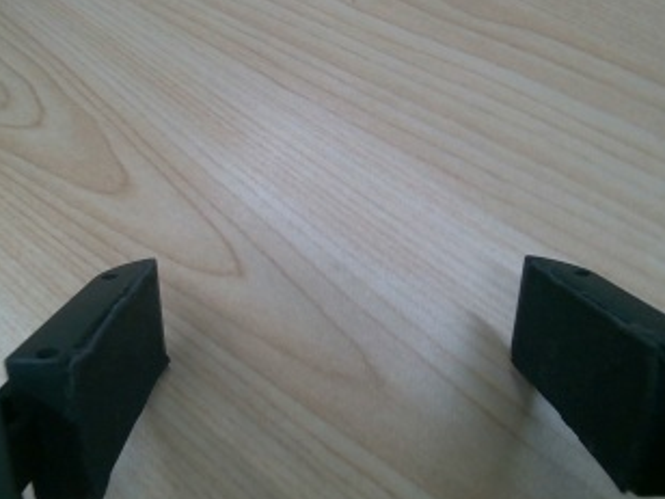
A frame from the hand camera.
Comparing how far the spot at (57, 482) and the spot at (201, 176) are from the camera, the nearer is the spot at (57, 482).
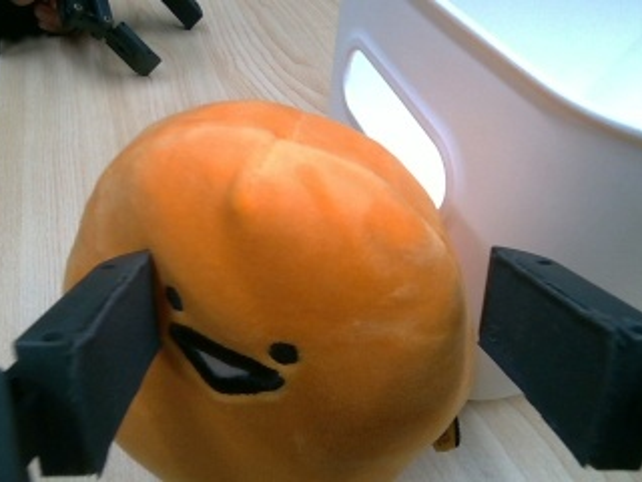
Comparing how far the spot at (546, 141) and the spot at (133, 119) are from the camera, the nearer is the spot at (546, 141).
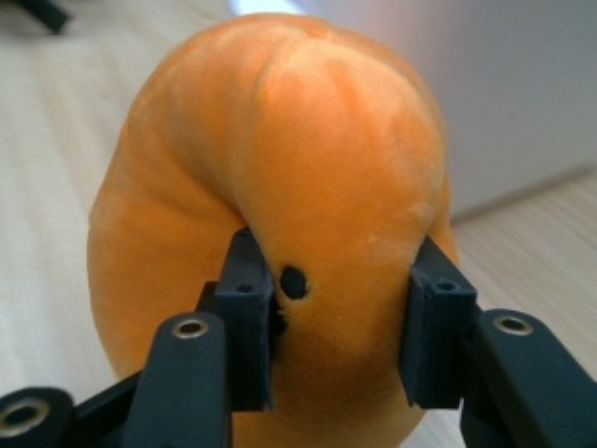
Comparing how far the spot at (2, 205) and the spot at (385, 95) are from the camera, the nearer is the spot at (385, 95).
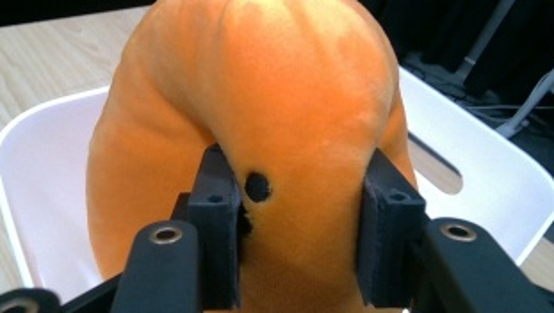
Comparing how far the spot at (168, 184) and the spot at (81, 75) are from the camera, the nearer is the spot at (168, 184).
